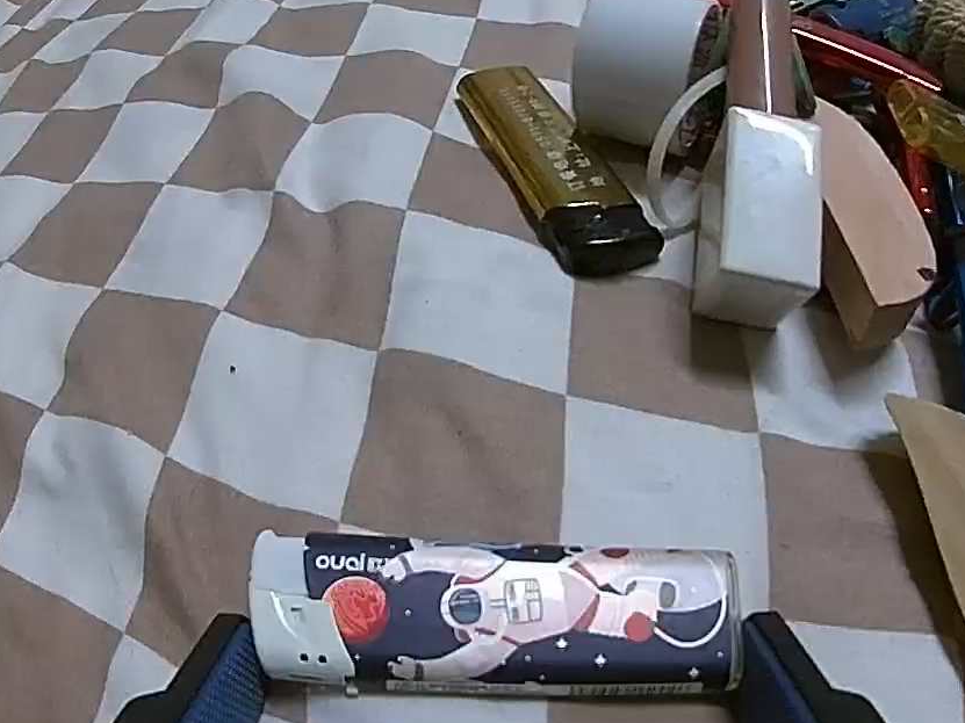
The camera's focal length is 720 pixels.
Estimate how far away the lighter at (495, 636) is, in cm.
11.4
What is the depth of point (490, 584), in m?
0.11
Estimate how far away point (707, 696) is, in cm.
10.9
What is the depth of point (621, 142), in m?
0.17
